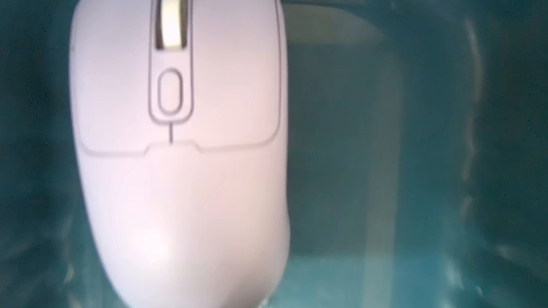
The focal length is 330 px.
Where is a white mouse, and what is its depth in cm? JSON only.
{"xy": [177, 39], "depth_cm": 7.3}
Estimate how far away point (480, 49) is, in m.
0.109
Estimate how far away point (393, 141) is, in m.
0.115
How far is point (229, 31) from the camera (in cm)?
7.6
